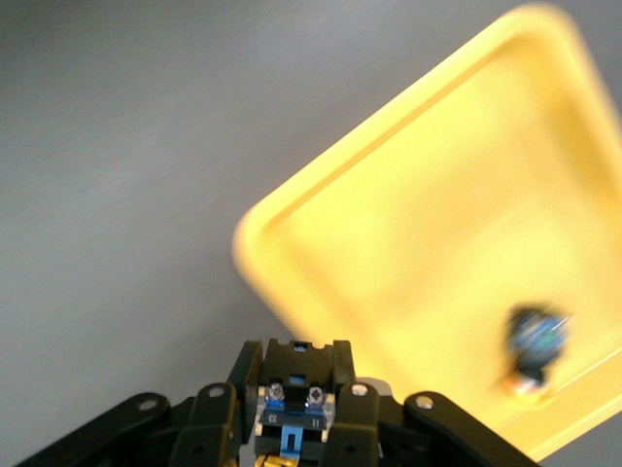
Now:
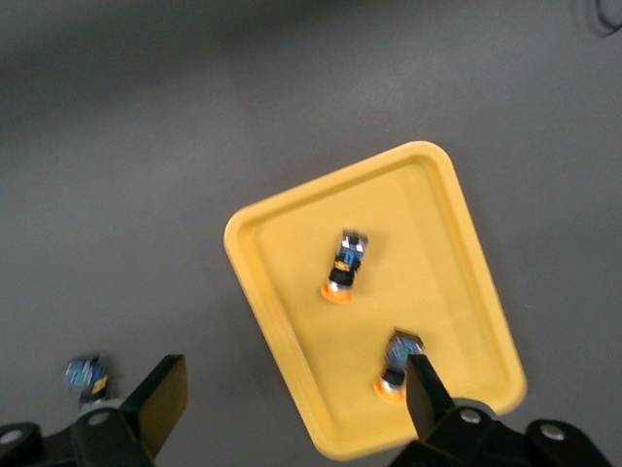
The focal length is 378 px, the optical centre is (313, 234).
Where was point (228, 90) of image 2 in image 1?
[171, 14]
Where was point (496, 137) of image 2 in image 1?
out of view
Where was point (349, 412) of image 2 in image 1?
hidden
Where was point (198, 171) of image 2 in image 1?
[163, 165]
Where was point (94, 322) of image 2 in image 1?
hidden
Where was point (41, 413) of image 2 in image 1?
out of view
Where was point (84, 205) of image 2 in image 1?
out of view
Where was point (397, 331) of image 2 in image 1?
[516, 308]
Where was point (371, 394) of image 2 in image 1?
[496, 398]
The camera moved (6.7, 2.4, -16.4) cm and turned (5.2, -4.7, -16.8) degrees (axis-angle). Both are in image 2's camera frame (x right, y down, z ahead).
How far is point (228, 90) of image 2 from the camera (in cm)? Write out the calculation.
In image 1: (171, 14)
Lens distortion: small
Without the rotation = (171, 14) rotated by (-5.2, 4.7, 16.8) degrees = (270, 36)
Shift in y = 36 − 90 = -54 px
Pixels from centre = 36 − 234 = -198 px
Depth = (focal length × move down − pixels from centre × move ahead) / shift = (378 × 2.4 − (-198) × (-16.4)) / (-54) = (907.2 − 3247.2) / (-54) = -2340 / (-54) = 43.3 cm
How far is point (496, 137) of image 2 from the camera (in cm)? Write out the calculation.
In image 1: out of view, so can't triangulate
Depth ≈ 41.4 cm
